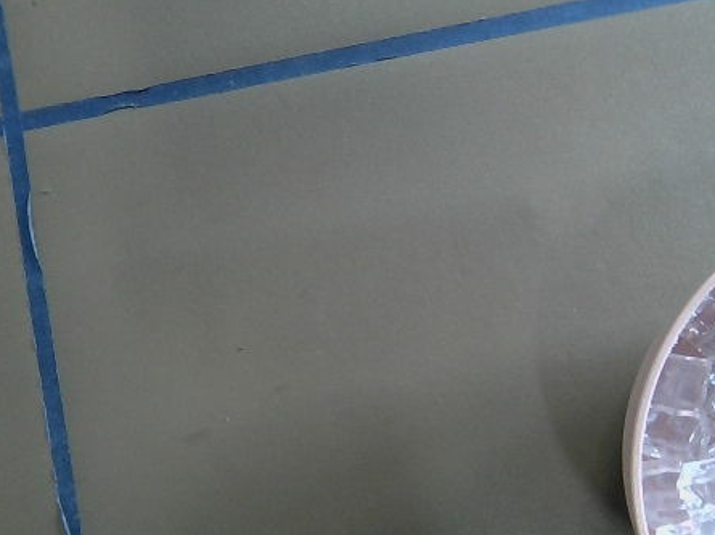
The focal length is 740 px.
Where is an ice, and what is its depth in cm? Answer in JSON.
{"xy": [707, 484], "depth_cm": 29.1}
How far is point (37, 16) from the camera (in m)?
0.376
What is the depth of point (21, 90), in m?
0.377
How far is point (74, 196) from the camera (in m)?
0.375
